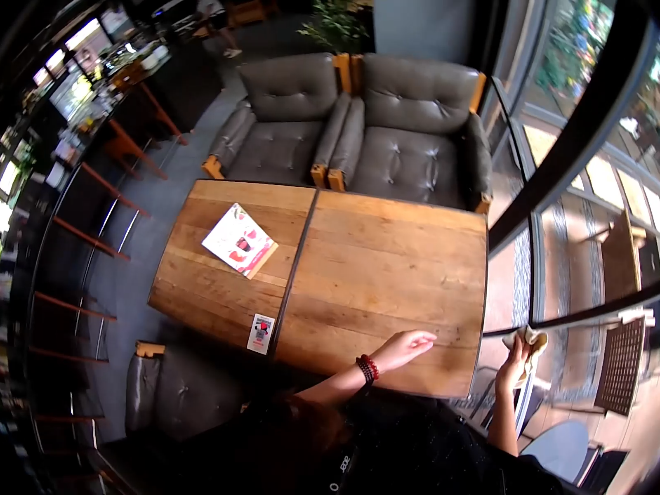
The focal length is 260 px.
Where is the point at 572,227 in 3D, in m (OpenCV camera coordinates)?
(2.131, -0.168, 1.453)

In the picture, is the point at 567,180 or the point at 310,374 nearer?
the point at 567,180

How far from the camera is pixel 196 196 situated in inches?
38.42

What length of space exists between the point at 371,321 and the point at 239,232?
1.534ft

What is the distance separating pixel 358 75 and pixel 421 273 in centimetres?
104.3

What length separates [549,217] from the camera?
61.55 inches

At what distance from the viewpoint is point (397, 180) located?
3.809 feet

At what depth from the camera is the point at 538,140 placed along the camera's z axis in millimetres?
1195

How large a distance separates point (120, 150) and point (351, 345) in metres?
2.56

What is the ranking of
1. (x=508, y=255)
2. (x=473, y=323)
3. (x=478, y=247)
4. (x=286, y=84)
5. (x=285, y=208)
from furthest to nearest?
1. (x=508, y=255)
2. (x=286, y=84)
3. (x=285, y=208)
4. (x=478, y=247)
5. (x=473, y=323)

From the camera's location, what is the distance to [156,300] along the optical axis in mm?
854

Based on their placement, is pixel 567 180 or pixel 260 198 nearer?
pixel 567 180

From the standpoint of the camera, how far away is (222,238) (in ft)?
2.21

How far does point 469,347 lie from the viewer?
0.64 metres

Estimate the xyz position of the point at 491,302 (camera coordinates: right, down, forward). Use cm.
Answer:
(106.0, 36.8, 140.4)

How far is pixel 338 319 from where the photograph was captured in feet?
2.37

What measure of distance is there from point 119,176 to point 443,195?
3084 millimetres

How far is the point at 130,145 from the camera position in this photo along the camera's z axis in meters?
1.66

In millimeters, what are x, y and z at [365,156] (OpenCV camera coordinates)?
(179, -467, 1244)

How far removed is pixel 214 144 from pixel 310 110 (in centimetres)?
55.8

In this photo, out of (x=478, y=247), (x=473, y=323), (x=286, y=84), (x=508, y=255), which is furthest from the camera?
(x=508, y=255)

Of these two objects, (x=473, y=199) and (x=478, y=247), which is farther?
(x=473, y=199)

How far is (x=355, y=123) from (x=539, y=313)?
112.3 cm
